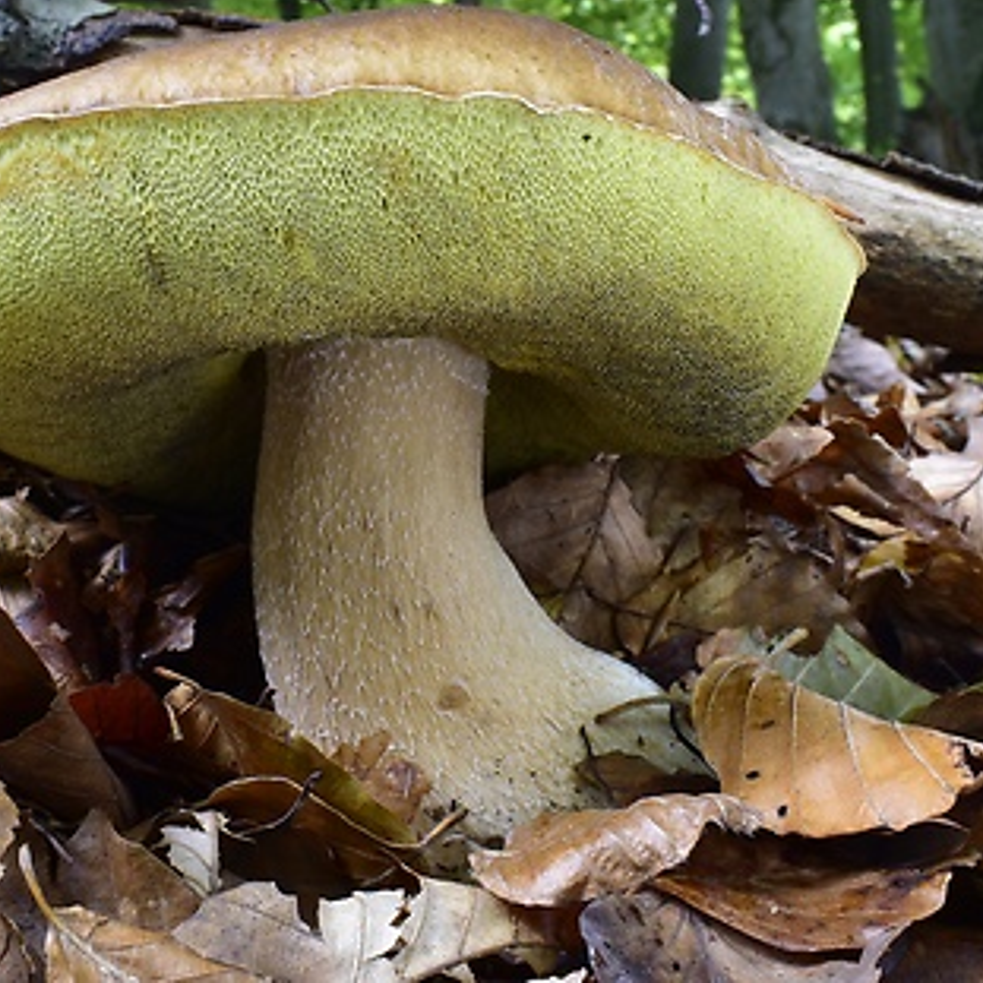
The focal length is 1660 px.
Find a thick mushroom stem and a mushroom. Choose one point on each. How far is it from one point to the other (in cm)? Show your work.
Thick mushroom stem: at (412, 586), depth ≈ 30.3 cm
Mushroom: at (371, 330), depth ≈ 28.8 cm
Offset across the image ≈ 4.7 cm
Depth offset = 30.3 − 28.8 = 1.5 cm
Total distance = √(offset across the image² + depth offset²) = √(4.7² + 1.5²) = 4.9 cm
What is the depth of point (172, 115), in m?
0.230
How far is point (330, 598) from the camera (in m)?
0.304
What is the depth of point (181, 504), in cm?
38.2
